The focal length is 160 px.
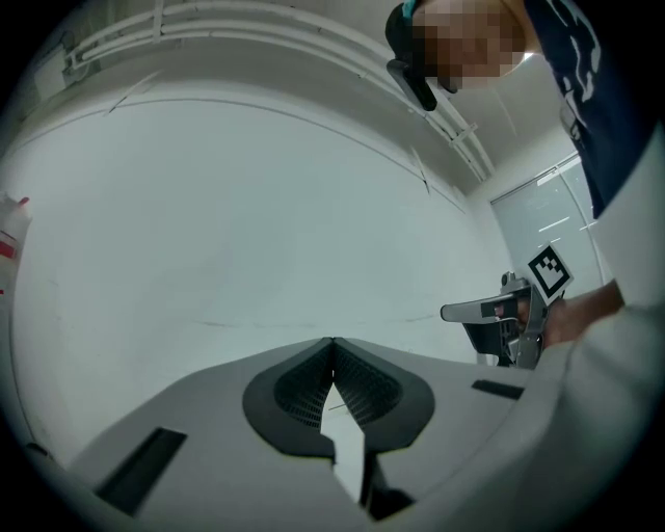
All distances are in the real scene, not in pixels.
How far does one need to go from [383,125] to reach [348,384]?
2.037 m

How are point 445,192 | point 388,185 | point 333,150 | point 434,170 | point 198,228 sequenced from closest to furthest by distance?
point 198,228 < point 333,150 < point 388,185 < point 445,192 < point 434,170

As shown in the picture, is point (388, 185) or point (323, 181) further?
point (388, 185)

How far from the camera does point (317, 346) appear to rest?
0.097 meters

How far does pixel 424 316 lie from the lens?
665 millimetres

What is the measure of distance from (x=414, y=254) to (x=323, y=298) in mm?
546

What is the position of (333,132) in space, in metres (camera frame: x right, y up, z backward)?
(0.003, 0.805, -0.792)

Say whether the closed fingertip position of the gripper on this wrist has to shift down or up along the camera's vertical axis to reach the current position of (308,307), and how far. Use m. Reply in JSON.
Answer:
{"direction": "down", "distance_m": 0.077}

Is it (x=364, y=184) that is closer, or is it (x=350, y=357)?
(x=350, y=357)

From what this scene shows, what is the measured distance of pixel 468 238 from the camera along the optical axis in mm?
1258

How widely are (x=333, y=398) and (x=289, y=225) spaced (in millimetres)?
584

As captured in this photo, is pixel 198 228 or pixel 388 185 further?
pixel 388 185

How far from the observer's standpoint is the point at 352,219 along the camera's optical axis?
633mm

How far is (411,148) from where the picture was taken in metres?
1.405

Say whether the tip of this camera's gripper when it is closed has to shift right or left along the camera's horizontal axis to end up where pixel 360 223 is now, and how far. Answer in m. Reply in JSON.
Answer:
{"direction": "right", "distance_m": 0.108}

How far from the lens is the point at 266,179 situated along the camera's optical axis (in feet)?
1.691

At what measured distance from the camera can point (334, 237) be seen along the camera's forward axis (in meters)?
0.568

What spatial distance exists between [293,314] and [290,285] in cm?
8.6

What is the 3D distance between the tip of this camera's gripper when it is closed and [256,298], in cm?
36.6

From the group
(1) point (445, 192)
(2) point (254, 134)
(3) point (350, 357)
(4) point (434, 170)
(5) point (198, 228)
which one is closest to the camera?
(3) point (350, 357)

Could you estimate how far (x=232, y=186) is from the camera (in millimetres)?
452

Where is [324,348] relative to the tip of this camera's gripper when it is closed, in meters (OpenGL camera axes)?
(-0.013, -0.003, 0.013)

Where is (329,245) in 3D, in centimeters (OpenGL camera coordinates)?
(-0.9, 6.4, -55.0)

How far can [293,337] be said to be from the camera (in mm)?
413

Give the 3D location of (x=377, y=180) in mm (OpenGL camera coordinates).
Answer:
(257, 476, -810)

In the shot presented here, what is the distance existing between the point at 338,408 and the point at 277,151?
1.015 m

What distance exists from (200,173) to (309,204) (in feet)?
1.385
